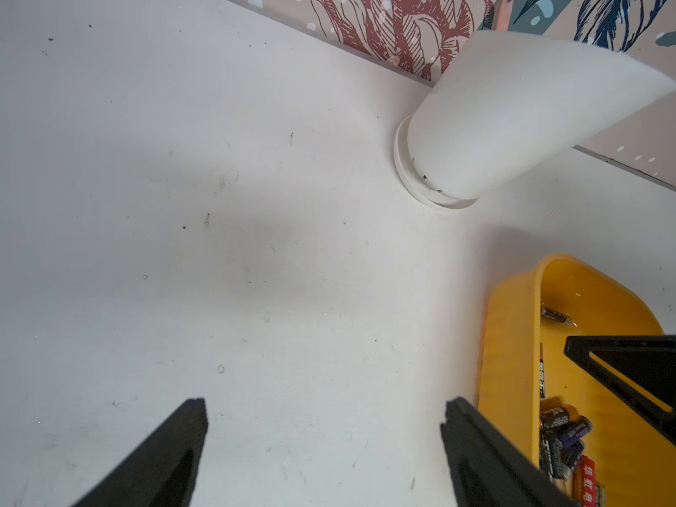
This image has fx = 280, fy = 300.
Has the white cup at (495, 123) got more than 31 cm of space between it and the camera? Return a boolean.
False
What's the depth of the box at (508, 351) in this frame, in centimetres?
Approximately 24.8 cm
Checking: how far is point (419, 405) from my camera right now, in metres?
Approximately 0.244 m
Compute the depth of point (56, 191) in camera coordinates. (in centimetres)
Approximately 20.2 cm
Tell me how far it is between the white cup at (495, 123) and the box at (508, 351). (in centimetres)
Approximately 17.5 cm
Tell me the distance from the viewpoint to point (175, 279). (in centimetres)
Approximately 21.1 cm
